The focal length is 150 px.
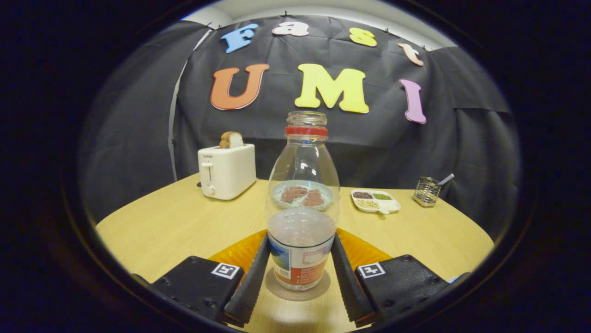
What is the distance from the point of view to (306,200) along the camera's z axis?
0.315ft

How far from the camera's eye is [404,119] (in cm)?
58.3

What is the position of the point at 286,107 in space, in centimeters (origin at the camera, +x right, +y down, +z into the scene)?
(-5.5, -31.7, 59.5)

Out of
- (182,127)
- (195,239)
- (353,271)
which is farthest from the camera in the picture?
(182,127)

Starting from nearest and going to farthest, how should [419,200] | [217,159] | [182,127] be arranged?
[217,159]
[419,200]
[182,127]

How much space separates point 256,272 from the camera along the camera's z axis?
0.08 meters

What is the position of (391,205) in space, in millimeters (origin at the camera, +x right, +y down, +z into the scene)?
(281, 116, 395)

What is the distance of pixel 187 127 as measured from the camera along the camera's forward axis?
2.042ft

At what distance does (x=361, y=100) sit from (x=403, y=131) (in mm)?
273

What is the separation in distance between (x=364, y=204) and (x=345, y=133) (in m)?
0.36

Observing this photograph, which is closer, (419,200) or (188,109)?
(419,200)

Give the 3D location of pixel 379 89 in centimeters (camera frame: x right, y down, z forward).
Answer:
(39.9, -47.7, 56.7)

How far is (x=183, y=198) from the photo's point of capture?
34.9cm

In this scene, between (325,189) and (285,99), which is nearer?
(325,189)

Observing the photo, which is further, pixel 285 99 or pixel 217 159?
pixel 285 99

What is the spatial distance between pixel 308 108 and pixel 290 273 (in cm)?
64.4

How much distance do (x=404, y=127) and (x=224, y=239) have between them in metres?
0.86

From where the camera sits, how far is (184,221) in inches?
10.13

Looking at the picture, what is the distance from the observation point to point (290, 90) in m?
0.58

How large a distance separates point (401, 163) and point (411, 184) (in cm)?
16.2

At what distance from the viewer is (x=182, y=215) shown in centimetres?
27.4

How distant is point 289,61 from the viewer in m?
0.55

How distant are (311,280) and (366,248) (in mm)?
72
